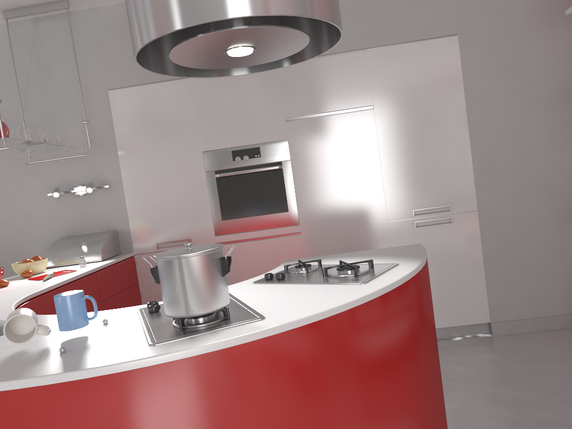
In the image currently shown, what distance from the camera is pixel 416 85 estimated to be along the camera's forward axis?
329cm

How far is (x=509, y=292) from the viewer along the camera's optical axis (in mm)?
3351

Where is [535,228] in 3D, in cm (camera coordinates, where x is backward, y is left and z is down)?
(-331, -167, 9)

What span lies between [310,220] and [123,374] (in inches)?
94.0

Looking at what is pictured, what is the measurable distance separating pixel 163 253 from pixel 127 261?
2216 mm

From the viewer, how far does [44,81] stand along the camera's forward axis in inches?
137

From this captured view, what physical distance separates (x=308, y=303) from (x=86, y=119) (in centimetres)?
250

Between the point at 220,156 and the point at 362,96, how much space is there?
1.05 meters

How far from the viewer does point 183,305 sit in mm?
1272

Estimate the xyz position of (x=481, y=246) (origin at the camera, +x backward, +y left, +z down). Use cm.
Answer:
(-334, -132, 22)

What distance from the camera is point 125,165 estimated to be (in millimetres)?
3485

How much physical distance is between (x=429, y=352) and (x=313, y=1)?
3.97ft

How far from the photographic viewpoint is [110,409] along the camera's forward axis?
3.63 ft

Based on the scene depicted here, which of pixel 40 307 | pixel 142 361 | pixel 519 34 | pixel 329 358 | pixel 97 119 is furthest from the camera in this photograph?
pixel 97 119

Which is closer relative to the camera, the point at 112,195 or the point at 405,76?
the point at 405,76

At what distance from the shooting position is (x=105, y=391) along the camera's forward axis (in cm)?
110

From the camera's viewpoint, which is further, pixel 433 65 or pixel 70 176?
pixel 70 176

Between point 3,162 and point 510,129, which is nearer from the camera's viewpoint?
point 510,129

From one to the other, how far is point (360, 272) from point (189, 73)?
0.94m

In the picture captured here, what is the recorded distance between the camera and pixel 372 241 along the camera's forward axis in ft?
11.1

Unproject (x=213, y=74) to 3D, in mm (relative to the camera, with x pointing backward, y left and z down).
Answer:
(-1842, 269, -522)

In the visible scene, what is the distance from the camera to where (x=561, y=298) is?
10.9ft

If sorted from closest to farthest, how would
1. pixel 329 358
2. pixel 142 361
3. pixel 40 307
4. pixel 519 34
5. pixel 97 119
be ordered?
pixel 142 361 < pixel 329 358 < pixel 40 307 < pixel 519 34 < pixel 97 119
